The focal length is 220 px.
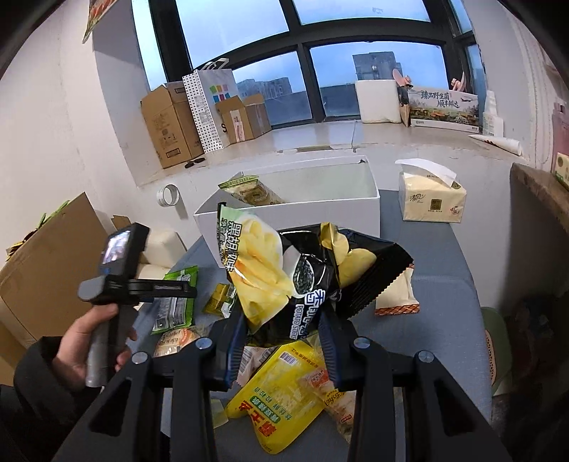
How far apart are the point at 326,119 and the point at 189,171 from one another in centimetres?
67.3

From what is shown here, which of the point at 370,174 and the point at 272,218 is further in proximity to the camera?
the point at 370,174

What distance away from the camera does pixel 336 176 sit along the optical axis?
0.432m

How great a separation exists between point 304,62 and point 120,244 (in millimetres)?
1043

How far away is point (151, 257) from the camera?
0.943m

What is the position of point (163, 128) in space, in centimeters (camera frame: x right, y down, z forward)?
(-52.6, -53.2, 77.7)

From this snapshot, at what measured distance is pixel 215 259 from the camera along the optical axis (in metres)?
0.427

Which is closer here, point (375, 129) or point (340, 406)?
point (340, 406)

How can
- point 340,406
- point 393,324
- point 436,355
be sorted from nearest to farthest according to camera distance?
point 340,406
point 436,355
point 393,324

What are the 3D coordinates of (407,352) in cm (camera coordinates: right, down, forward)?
(14.3, 12.0, 19.5)

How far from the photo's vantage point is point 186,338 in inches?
10.21

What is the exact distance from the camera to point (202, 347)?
0.234 ft

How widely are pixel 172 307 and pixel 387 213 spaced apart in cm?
44.7

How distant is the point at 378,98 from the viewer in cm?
61.3

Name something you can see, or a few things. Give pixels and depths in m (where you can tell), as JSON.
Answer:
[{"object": "round cracker pack", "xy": [178, 341], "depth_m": 0.255}, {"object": "green snack packet", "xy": [176, 302]}, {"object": "yellow packet", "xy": [281, 395], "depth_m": 0.182}, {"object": "white box", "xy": [295, 210], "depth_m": 0.281}, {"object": "beige wafer pack", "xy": [397, 299], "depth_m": 0.240}, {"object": "tissue pack", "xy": [430, 199], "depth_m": 0.330}]

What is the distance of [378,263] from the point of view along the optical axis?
0.098 meters

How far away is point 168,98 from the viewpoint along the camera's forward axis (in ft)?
2.199

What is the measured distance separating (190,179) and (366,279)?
0.725 meters
